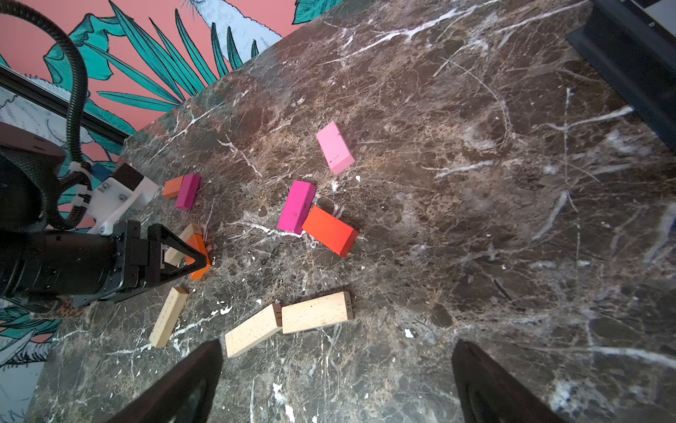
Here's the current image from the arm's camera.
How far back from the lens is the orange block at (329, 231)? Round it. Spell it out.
twenty-five centimetres
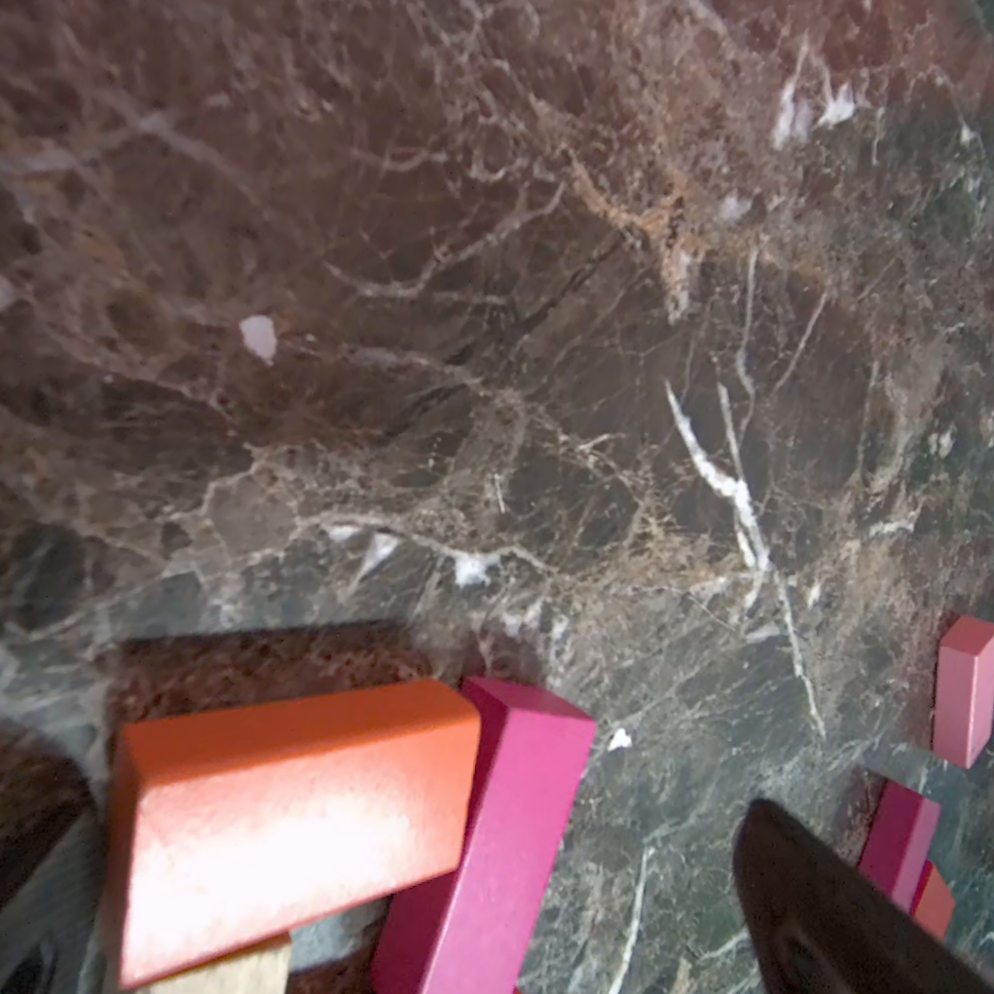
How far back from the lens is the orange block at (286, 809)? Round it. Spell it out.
ten centimetres
